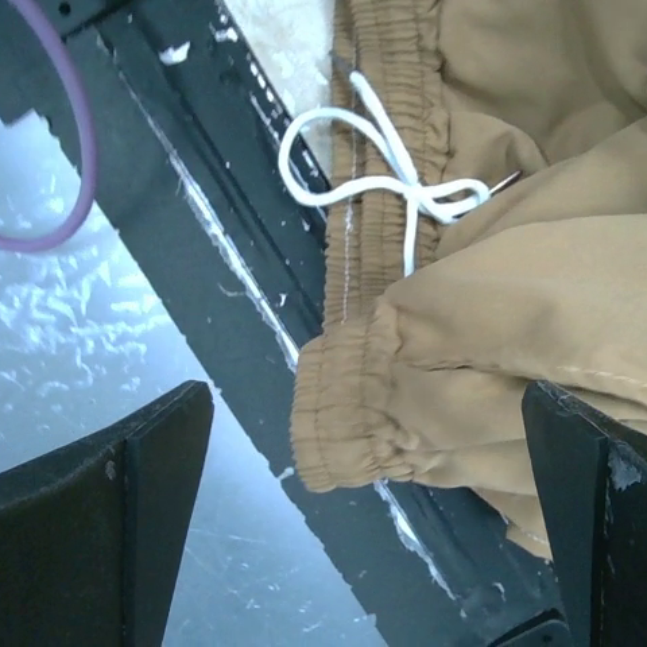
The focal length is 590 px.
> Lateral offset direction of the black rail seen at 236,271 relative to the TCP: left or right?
left
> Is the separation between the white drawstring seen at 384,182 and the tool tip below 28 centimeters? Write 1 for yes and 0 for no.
1
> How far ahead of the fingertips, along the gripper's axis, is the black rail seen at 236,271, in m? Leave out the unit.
0.141
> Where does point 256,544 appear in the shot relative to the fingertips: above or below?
below
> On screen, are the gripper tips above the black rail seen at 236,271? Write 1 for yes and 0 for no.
0
